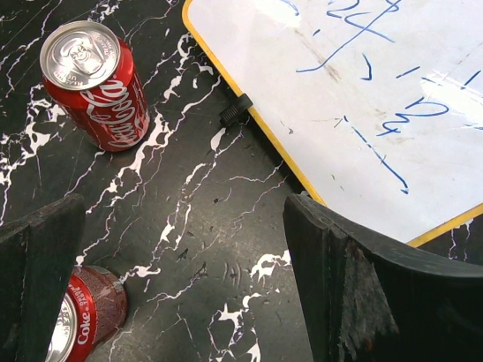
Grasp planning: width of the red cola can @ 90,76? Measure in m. Around 0.062m, I'd say.
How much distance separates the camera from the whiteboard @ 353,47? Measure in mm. About 276mm.
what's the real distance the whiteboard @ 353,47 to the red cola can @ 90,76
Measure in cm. That's roughly 20.3cm.
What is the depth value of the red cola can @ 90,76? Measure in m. Approximately 0.228m.
